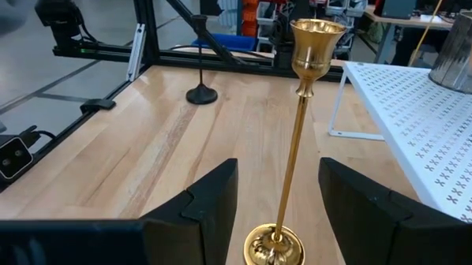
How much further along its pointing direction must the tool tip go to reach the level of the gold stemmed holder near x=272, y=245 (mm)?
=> 110mm
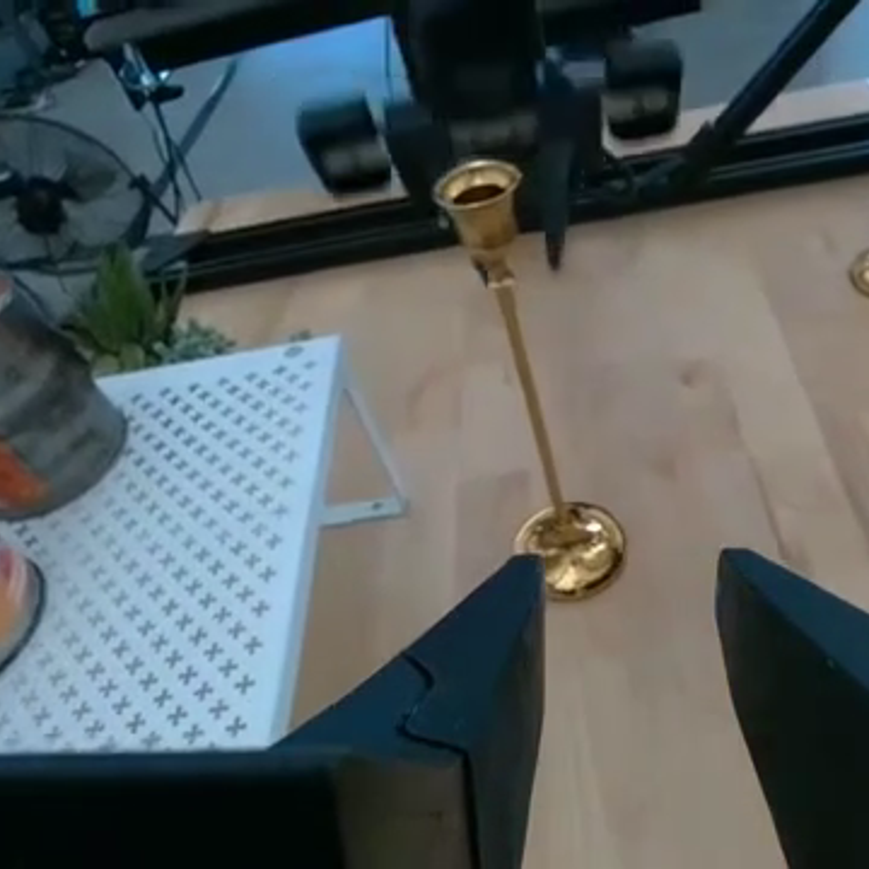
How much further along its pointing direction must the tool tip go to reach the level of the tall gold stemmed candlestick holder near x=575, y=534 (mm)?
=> 304mm
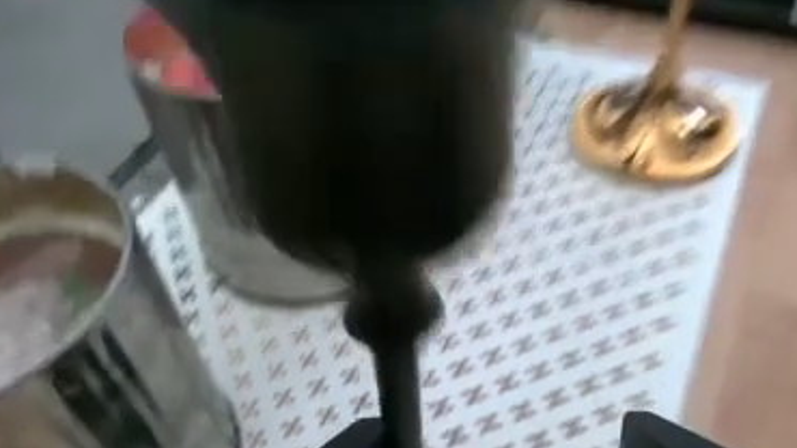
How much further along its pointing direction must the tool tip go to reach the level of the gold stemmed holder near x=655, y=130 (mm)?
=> 182mm
